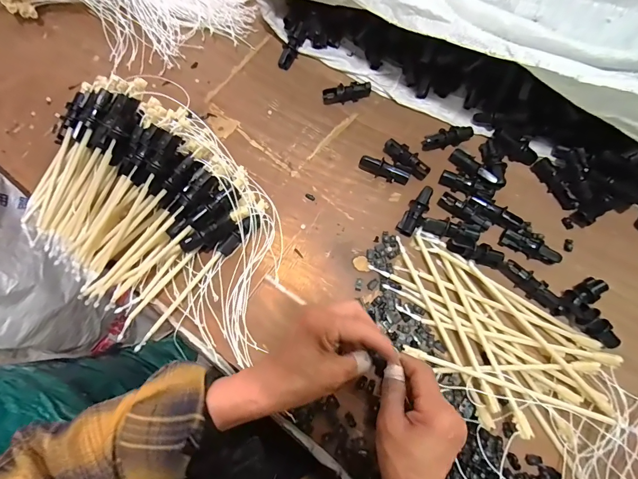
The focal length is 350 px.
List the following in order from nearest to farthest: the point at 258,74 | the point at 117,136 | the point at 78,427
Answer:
the point at 78,427 → the point at 117,136 → the point at 258,74

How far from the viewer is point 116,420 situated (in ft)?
0.89

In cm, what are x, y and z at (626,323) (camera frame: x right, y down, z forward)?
(36.1, 9.8, 41.4)

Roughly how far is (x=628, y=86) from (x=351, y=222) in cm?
30.3

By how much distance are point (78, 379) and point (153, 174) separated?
1.641 ft

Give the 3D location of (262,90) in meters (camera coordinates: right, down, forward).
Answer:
(-0.082, -0.218, 0.518)

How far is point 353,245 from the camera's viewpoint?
1.459 feet

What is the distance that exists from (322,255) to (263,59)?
319 millimetres

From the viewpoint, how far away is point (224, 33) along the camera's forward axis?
536 millimetres

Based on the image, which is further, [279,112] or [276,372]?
[279,112]

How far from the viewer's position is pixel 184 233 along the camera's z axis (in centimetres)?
41.0

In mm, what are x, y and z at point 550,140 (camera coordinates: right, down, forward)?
(309, -133, 471)

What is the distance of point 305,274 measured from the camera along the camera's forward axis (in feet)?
1.43

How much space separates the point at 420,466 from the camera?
27.1cm

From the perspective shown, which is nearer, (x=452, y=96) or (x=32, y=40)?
(x=452, y=96)

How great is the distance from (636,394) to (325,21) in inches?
23.26

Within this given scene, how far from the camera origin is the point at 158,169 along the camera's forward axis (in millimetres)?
384

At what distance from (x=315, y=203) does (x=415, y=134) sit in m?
0.17

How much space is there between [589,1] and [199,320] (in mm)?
563

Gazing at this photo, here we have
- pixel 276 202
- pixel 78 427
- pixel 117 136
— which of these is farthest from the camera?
pixel 276 202

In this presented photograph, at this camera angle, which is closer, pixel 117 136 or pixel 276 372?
pixel 276 372

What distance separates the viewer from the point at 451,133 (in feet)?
1.54

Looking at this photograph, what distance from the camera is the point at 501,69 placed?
1.490ft
